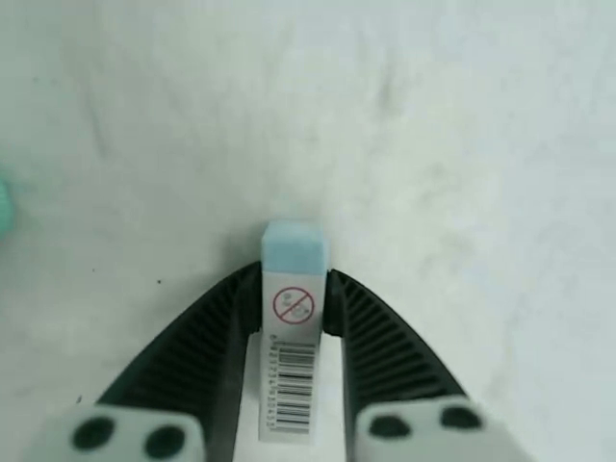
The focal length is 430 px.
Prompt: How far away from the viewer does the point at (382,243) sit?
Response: Close to 5.8 inches.

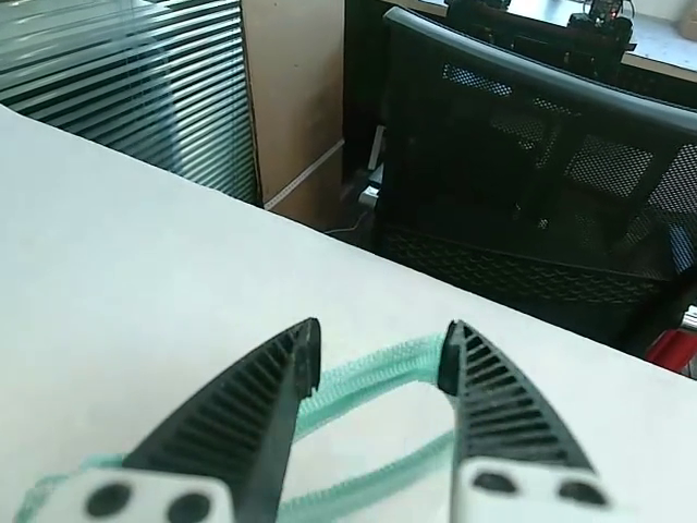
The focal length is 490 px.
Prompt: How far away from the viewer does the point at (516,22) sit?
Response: Close to 46.3 inches.

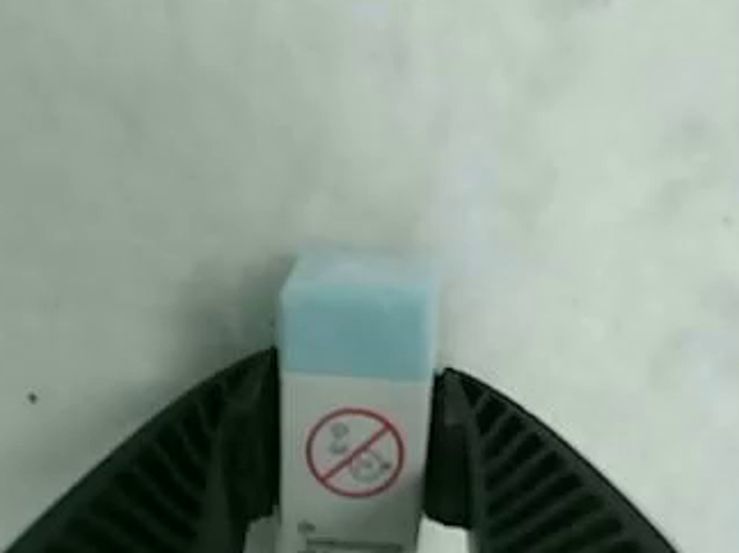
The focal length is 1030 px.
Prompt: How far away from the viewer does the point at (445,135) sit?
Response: Close to 5.5 inches.

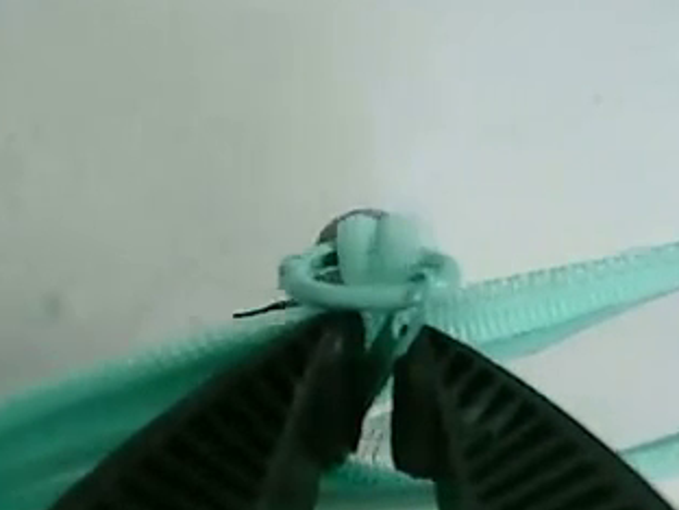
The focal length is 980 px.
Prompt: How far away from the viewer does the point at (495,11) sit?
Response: Close to 13.7 inches.

